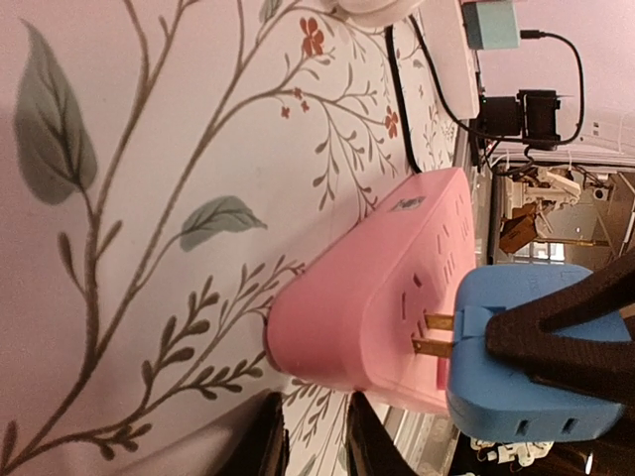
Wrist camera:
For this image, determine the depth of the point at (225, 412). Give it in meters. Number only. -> 0.078
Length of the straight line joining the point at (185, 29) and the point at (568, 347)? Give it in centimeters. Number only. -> 11.6
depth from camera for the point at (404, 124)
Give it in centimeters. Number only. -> 17.7
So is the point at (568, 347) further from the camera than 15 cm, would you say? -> nope
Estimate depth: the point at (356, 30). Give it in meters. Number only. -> 0.129
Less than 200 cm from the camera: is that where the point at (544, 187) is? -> yep
